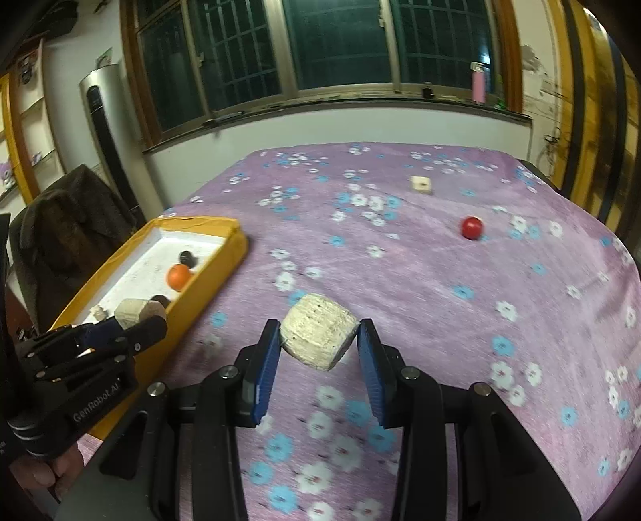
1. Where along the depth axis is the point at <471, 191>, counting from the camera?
Roughly 34 centimeters from the viewpoint.
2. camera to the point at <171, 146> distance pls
Close to 145 centimeters.
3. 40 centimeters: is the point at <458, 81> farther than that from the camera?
Yes.
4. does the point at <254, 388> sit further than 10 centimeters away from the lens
No.
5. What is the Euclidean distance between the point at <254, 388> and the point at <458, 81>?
Just about 154 centimeters.
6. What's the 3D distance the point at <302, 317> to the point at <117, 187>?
Looks like 191 centimeters.
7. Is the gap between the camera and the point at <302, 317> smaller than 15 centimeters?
Yes.
